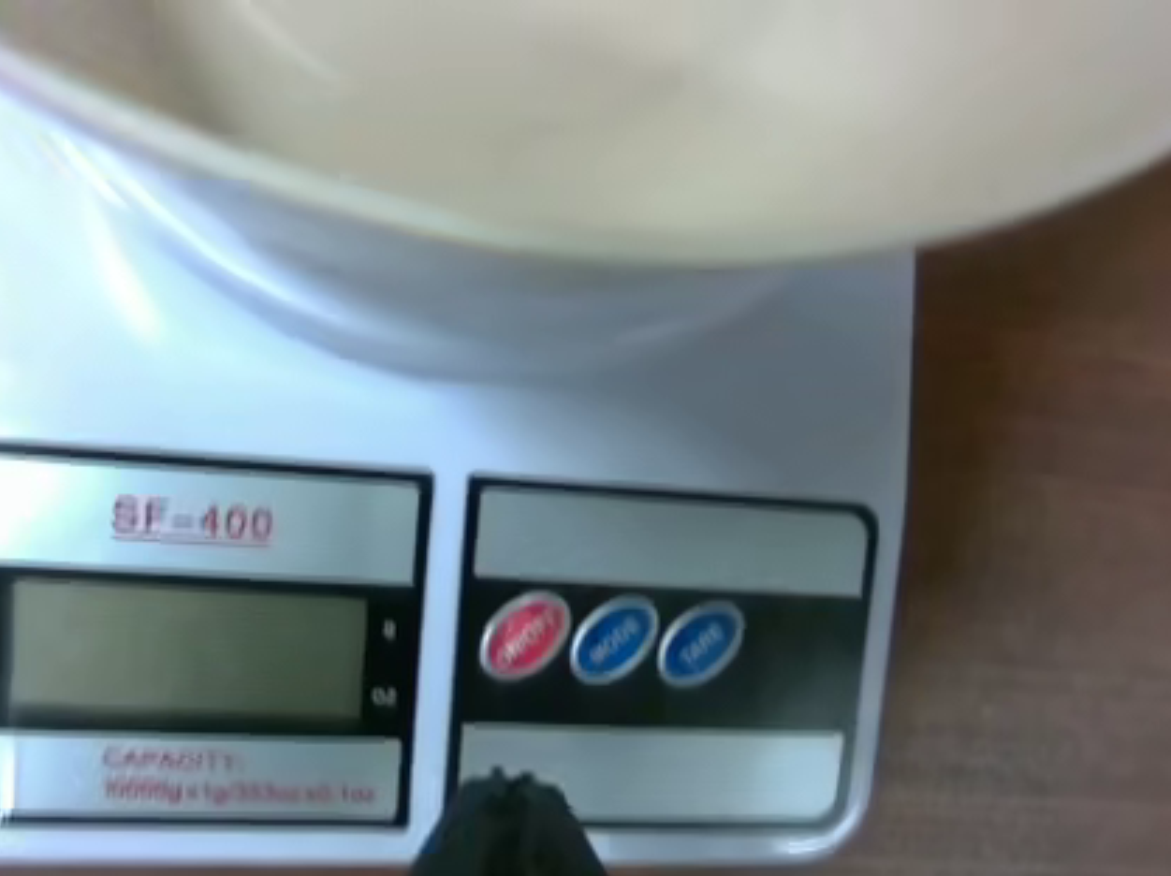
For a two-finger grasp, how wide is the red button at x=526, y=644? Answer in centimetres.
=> Best guess: 1.1 centimetres.
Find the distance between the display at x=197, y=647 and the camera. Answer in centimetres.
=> Around 13.4 centimetres.
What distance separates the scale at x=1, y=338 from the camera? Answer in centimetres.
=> Somewhere near 12.8 centimetres.
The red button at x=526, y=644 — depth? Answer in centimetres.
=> Looks like 14.3 centimetres.
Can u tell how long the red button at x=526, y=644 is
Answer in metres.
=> Probably 0.016 metres.
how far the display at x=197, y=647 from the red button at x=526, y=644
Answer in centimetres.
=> Roughly 4.9 centimetres.
